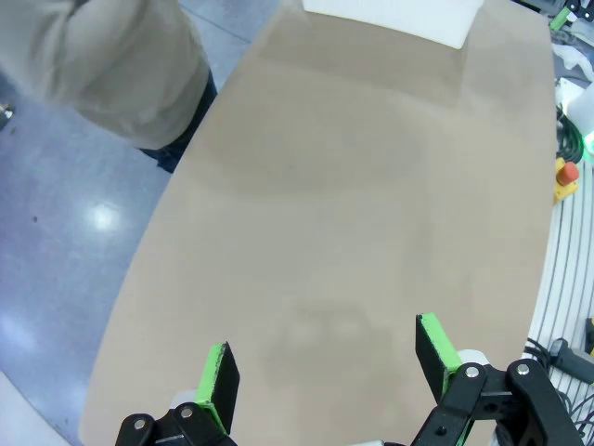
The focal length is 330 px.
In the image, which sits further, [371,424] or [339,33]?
[339,33]

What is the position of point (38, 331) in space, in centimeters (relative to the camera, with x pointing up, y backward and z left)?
(-48.2, -136.2, 143.0)

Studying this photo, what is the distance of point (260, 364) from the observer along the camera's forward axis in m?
0.431

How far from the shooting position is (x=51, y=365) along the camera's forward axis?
1310 millimetres

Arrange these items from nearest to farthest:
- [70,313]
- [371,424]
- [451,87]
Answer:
[371,424], [451,87], [70,313]

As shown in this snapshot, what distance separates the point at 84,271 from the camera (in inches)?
55.67

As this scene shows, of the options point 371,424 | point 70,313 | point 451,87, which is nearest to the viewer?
point 371,424

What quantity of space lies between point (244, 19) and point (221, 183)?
5.700ft

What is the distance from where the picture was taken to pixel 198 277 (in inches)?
18.45

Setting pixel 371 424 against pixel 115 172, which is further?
pixel 115 172

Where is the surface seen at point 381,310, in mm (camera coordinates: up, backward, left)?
(-92, -432, -104)

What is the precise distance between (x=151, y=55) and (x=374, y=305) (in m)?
0.487

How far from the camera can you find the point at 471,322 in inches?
16.22

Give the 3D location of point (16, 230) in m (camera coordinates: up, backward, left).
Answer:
(0.066, -1.517, 1.762)

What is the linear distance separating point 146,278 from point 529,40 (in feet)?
2.919

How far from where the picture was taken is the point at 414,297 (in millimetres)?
430

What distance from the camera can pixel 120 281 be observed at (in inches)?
54.39

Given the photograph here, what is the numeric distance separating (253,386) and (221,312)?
111 millimetres

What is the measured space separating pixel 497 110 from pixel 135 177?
1559 millimetres

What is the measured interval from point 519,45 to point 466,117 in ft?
0.913

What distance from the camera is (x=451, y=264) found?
43.4cm

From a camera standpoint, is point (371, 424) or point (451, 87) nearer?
point (371, 424)

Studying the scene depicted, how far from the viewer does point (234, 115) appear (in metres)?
0.529
